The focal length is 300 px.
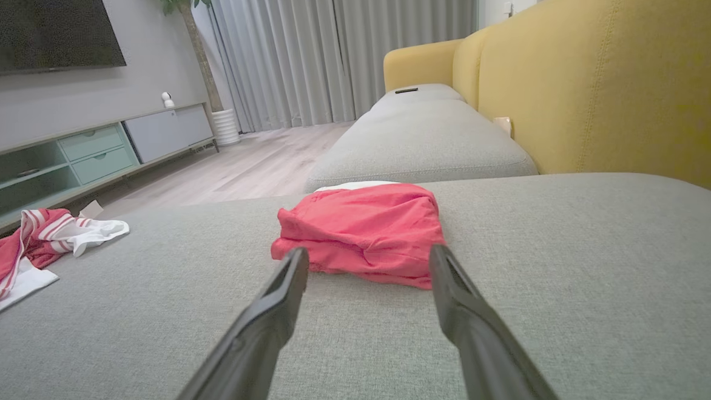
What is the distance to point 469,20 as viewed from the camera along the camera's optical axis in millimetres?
3363

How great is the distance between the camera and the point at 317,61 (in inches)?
149.66

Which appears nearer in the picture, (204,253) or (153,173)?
(204,253)

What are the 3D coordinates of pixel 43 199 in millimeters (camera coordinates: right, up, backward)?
(-1873, 8, -1775)

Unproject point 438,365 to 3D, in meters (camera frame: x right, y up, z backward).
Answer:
(0.055, -0.109, -0.186)

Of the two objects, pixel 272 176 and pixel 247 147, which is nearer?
pixel 272 176

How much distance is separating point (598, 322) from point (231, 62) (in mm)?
4550

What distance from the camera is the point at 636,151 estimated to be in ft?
1.709

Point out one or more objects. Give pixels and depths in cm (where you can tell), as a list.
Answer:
- TV cabinet [85,152]: 194.9 cm
- folded garment [364,232]

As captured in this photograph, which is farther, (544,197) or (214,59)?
(214,59)

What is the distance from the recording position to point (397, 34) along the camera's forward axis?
3540 mm

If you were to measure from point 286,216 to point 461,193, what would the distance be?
0.847 feet

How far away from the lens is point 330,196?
35.4cm

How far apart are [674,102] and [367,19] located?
3.589 metres

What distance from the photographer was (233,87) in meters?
4.102

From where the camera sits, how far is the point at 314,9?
11.756ft

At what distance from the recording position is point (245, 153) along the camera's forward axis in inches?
117.21

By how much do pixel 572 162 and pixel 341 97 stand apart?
3.596 meters
